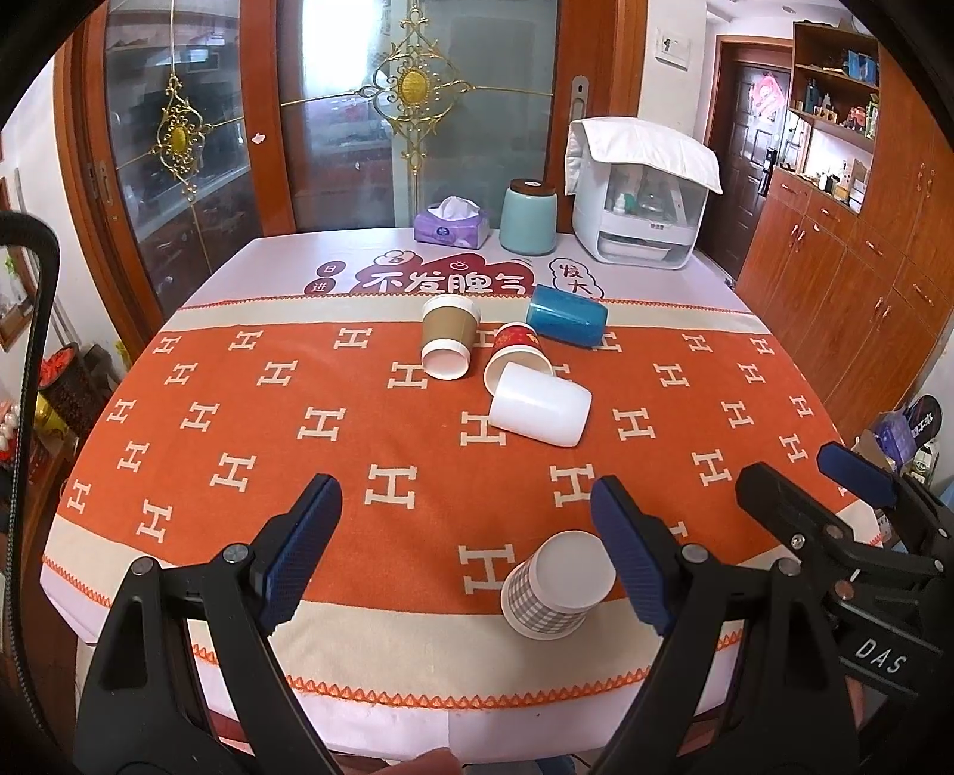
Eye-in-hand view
Input: Could you tell me how far apart the checked paper cup at pixel column 555, row 586 and the tissue box at pixel column 450, row 228 really are?
[a] 0.355 m [b] 0.649 m
Output: [b] 0.649 m
Input: Could you tell me how far apart the brown cup at pixel column 448, row 339 and the orange patterned cloth at pixel column 238, row 417 really are?
[a] 0.267 m [b] 0.404 m
Output: [a] 0.267 m
Input: Could you tell me how far apart the teal canister at pixel column 528, row 216 and the white appliance at pixel column 641, row 193 really are?
[a] 0.386 m [b] 0.239 m
Output: [b] 0.239 m
Input: Could you tell me how far apart the red cup at pixel column 516, row 355 and the blue cup at pixel column 566, row 321 really are?
[a] 0.069 m [b] 0.036 m [c] 0.019 m [d] 0.131 m
Output: [d] 0.131 m
Input: Tell me the width of the blue cup at pixel column 566, row 321 in the real world.
[a] 0.066 m [b] 0.263 m [c] 0.033 m [d] 0.132 m
Output: [a] 0.066 m
Input: Which is farther out, the orange patterned cloth or the teal canister?
[a] the teal canister [b] the orange patterned cloth
Output: [a] the teal canister
